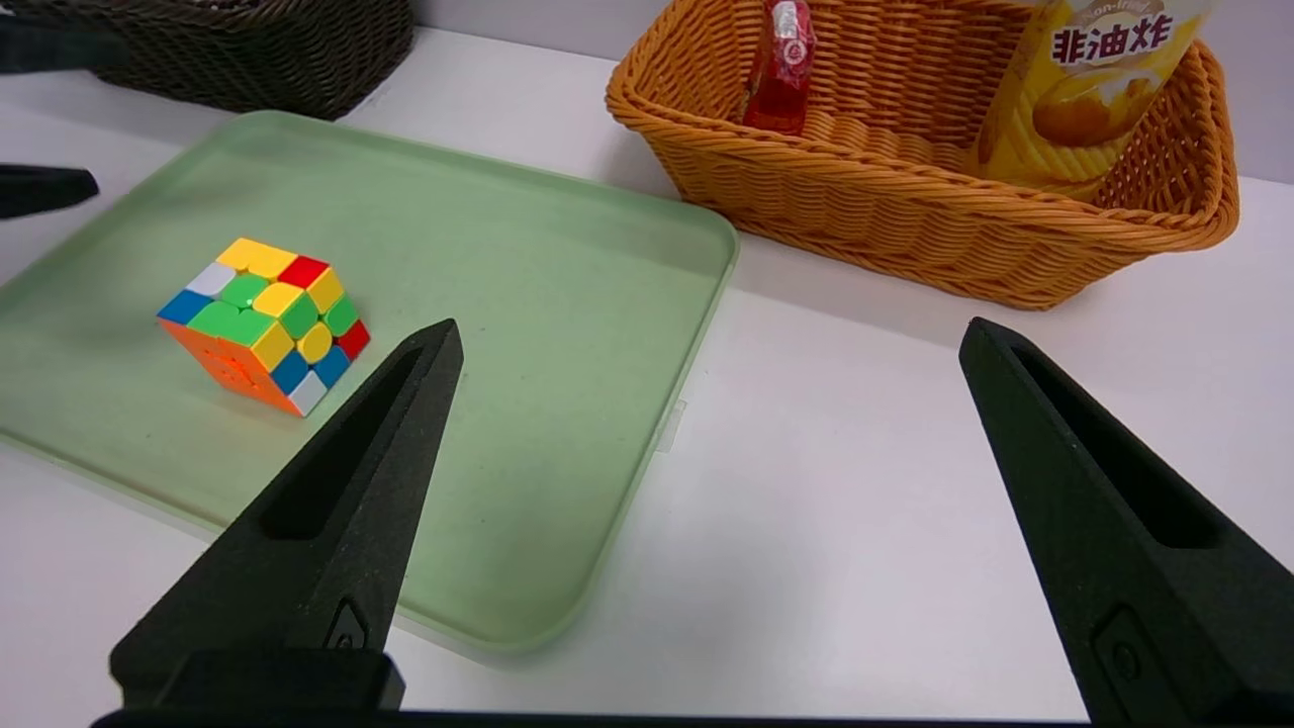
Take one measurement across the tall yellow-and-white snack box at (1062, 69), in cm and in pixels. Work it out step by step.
Actual span: about 6.4 cm
Edges: (1018, 45), (1142, 115)
Apparent span = sqrt((1142 - 1018)^2 + (115 - 45)^2) = 142 px
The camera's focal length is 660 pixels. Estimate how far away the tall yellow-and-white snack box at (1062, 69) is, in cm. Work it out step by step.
Distance = focal length * actual span / apparent span = 660 * 6.4 / 142 = 29.7 cm
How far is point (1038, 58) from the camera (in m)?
0.29
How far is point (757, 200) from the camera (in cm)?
36.5
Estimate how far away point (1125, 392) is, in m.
0.34
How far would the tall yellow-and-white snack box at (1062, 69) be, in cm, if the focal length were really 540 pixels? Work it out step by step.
Distance = focal length * actual span / apparent span = 540 * 6.4 / 142 = 24.3 cm
